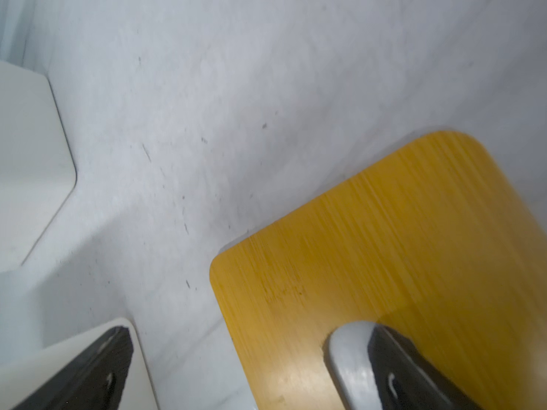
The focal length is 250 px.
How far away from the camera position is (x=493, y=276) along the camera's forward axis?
0.278 ft

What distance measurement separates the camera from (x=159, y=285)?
16.2 centimetres

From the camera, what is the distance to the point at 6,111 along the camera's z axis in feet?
0.591

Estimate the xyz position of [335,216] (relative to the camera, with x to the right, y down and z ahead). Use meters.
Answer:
(0.025, 0.004, 0.104)

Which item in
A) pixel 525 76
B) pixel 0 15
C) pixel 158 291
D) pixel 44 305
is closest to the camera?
pixel 525 76

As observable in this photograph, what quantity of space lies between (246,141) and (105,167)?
0.132m

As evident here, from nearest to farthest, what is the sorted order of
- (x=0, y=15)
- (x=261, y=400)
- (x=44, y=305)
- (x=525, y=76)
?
1. (x=525, y=76)
2. (x=261, y=400)
3. (x=44, y=305)
4. (x=0, y=15)

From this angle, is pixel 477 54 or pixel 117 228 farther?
pixel 117 228

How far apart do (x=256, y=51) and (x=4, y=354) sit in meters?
0.520

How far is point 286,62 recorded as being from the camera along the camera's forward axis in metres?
0.112

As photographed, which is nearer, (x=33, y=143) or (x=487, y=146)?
(x=487, y=146)

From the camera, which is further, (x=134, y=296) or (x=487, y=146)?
(x=134, y=296)

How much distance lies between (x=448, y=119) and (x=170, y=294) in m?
0.164

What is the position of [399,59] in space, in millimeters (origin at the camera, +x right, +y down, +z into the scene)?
(45, -49, 93)

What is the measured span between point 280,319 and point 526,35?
0.124m

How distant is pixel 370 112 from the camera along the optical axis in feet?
0.324

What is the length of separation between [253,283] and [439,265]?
0.074 meters

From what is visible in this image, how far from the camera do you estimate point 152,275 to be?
0.165 meters

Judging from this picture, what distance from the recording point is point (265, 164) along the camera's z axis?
0.120m

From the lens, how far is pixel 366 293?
0.100 m

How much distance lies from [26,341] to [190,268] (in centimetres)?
32.0

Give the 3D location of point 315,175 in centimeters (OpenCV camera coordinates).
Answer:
(1.8, -1.2, 11.0)

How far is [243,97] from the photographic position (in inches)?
4.86
